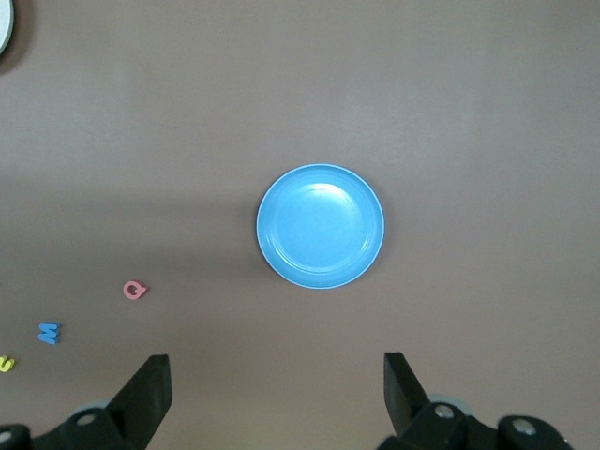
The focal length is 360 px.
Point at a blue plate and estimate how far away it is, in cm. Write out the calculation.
Pixel: (320, 222)
Endpoints: (257, 226), (383, 226)
Apparent size = 383 - 257 = 126 px
Real size ~ 19.7 cm
Depth = focal length * real size / apparent size = 360 * 19.7 / 126 = 56.3 cm
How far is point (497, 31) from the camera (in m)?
0.525
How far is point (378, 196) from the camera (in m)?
0.573
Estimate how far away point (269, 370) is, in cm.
63.2
